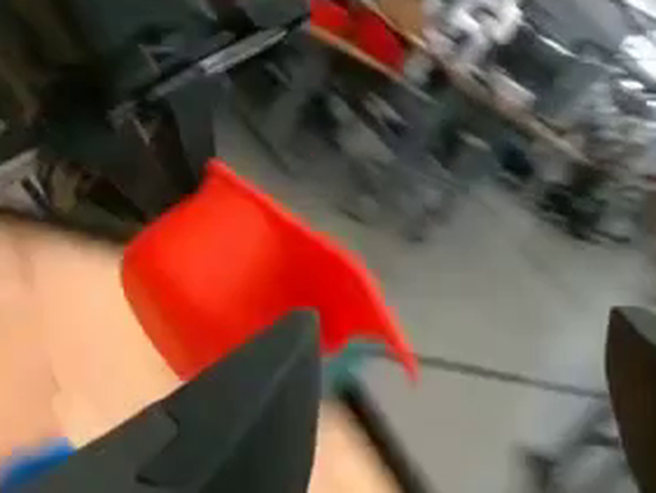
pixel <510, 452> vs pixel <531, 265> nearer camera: pixel <510, 452>
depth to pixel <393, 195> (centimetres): 445
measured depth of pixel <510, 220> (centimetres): 528
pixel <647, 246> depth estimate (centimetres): 500
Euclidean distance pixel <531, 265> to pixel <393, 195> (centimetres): 135
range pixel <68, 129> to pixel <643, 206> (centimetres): 507
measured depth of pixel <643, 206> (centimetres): 485
